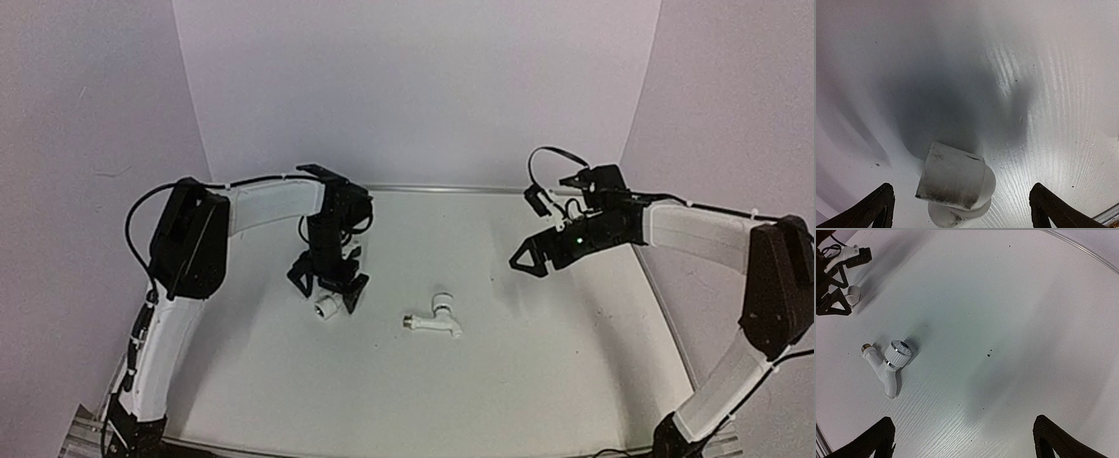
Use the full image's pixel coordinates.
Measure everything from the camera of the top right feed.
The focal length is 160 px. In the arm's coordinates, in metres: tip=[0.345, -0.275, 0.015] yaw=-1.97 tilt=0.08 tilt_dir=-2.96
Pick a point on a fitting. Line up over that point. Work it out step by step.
Fitting: pixel (955, 187)
Spot straight below the gripper: (963, 192)
Offset right in the image ≈ -0.005 m
Offset up in the image ≈ 0.024 m
Image right, in the arm's axes = (cos(yaw), sin(yaw)) = (cos(-1.97), sin(-1.97)) = (-0.389, -0.921)
Image up, in the arm's axes = (-sin(yaw), cos(yaw)) = (0.921, -0.389)
Move = offset right × image right + offset up × image up = -0.005 × (-0.389, -0.921) + 0.024 × (0.921, -0.389) = (0.024, -0.005) m
New position = tip + move = (0.345, -0.275) + (0.024, -0.005) = (0.369, -0.280) m
Length of the move = √(0.024² + (-0.005)²) = 0.025 m
Lined up to begin with (within 0.02 m)? 0.025 ≥ 0.02, so no
